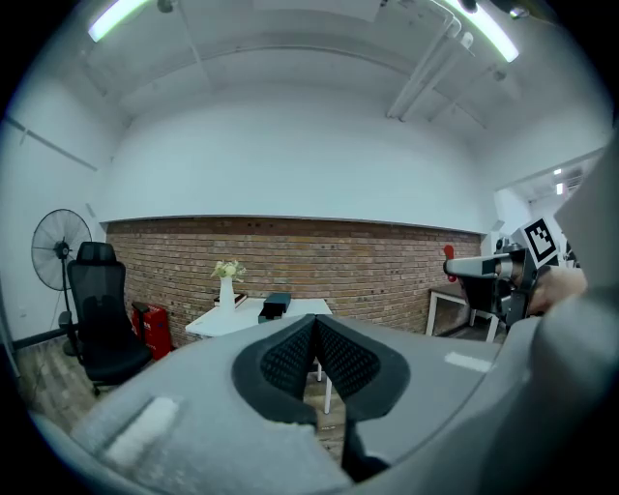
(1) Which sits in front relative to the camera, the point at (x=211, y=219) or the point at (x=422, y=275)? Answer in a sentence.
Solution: Checking the point at (x=211, y=219) against the point at (x=422, y=275), the one with less depth is the point at (x=211, y=219).
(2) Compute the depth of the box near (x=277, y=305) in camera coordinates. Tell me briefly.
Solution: The box near (x=277, y=305) is at a depth of 88.9 cm.
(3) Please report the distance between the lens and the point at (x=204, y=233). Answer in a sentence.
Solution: Seen from the camera, the point at (x=204, y=233) lies at a depth of 114.3 cm.
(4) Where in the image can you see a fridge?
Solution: This image doesn't seem to have a fridge in it.
